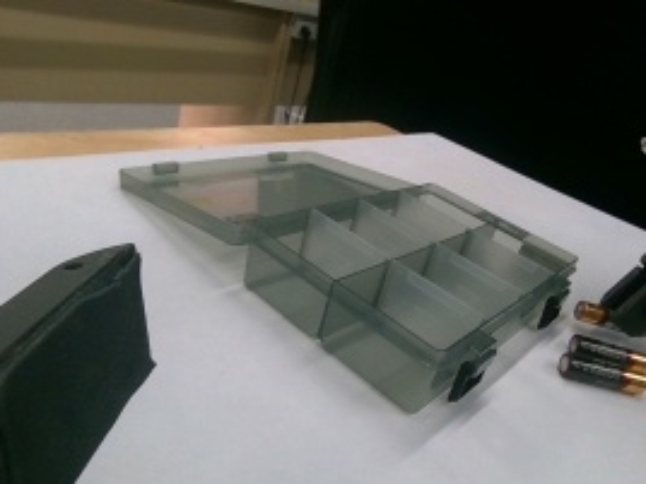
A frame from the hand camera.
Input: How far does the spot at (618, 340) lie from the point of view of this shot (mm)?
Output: Looks like 354 millimeters.
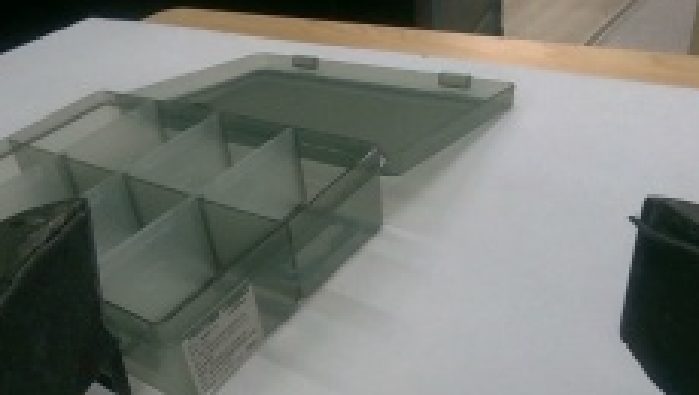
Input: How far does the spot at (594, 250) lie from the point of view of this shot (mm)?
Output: Looks like 274 millimeters.
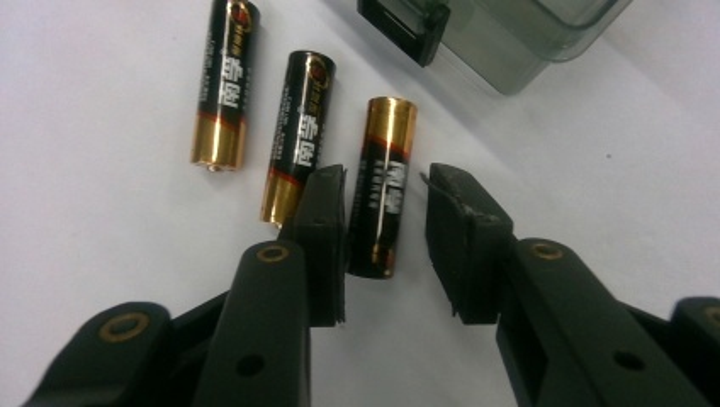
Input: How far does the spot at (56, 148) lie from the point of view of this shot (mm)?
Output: Looks like 119 millimeters.
